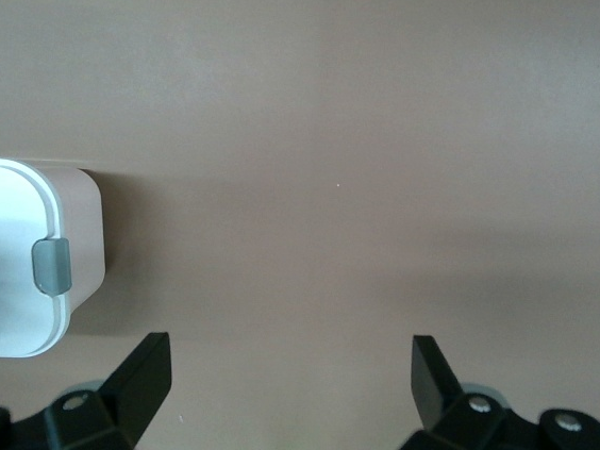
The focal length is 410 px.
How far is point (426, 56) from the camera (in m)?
0.57
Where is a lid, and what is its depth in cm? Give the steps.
Pixel: (26, 282)
Edges: (25, 165), (25, 355)
Apparent span = 355 - 165 = 190 px
Physical span ≈ 22.2 cm
Depth = focal length × physical span / apparent span = 410 × 22.2 / 190 = 47.9 cm
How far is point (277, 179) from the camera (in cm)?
59.8
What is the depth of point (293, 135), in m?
0.59
